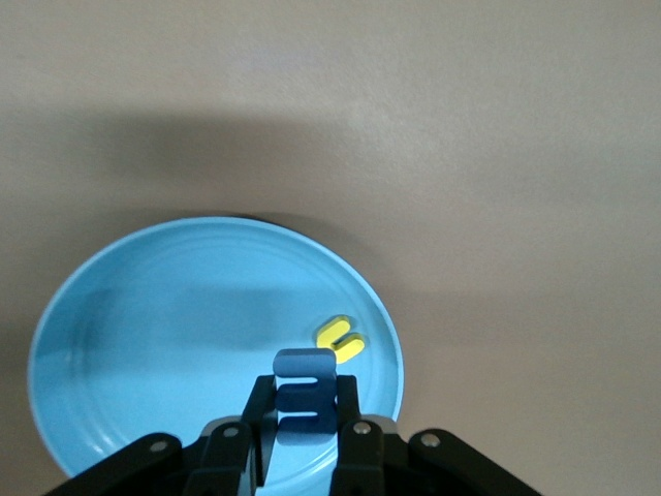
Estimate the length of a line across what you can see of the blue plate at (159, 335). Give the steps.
Physical size: about 18.0 cm
Opposite edges: (29, 364), (380, 302)
Size in pixels = sqrt((380 - 29)^2 + (364 - 302)^2) = 356 px
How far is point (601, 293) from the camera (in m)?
0.25
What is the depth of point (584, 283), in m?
0.25
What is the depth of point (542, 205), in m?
0.23
